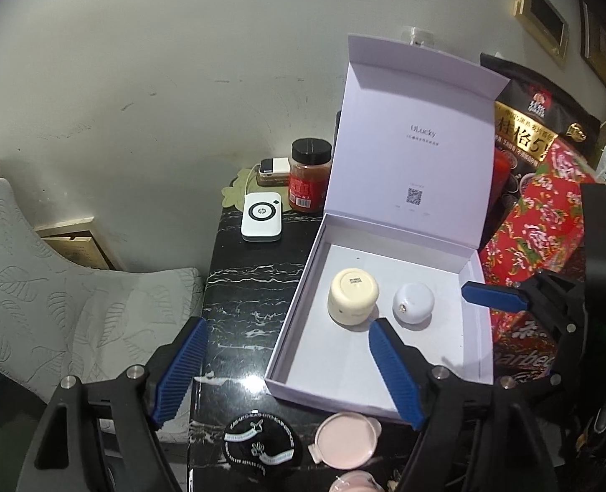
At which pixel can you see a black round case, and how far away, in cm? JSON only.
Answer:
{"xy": [260, 441], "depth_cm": 17.1}

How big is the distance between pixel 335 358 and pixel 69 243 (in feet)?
2.738

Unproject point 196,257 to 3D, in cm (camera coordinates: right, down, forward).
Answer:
(-30.0, 3.3, 68.4)

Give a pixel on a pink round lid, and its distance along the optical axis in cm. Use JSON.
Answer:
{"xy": [346, 439], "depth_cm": 18.4}

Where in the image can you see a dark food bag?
[536,124]

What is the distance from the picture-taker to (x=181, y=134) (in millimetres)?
432

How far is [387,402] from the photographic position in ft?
0.721

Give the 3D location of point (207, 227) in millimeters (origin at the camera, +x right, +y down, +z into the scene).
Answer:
(-238, -48, 609)

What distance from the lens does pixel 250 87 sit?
1.266 ft

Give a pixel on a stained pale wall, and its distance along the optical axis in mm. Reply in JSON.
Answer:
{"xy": [172, 86], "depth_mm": 359}

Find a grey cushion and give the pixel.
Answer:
(43, 274)

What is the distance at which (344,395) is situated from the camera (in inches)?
8.92

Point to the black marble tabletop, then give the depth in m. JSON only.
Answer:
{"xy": [252, 291], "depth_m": 0.316}

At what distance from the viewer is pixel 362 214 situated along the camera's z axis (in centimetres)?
32.2

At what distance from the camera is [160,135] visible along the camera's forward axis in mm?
425

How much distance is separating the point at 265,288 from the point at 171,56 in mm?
430

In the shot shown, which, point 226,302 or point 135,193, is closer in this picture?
point 226,302

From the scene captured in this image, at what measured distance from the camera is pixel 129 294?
0.601m

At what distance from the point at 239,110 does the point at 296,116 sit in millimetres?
107

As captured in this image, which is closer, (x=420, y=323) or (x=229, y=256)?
(x=420, y=323)

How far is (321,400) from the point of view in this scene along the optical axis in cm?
18.8

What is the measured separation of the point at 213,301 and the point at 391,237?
0.244m
